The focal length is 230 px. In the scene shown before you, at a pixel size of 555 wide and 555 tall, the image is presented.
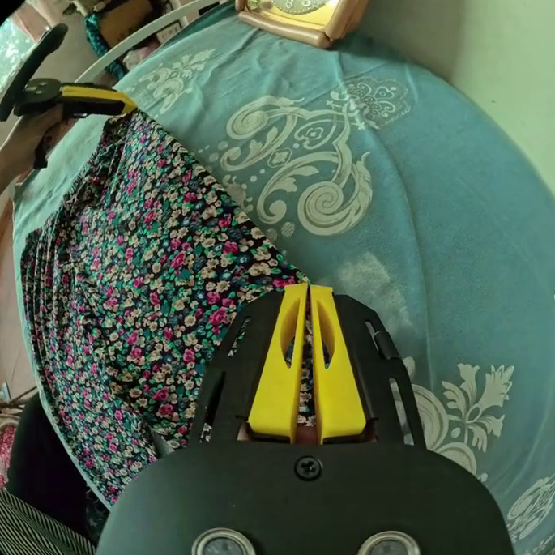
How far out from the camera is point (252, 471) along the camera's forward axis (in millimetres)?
41

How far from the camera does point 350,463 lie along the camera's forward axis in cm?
4.0

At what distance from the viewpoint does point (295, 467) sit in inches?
1.62

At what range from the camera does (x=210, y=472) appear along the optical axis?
0.041m

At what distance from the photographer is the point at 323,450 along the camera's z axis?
0.044m

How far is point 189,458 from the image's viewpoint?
0.044 metres

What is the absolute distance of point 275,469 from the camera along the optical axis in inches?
1.61

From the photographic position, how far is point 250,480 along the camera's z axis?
39 millimetres

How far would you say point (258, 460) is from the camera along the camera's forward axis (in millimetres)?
43
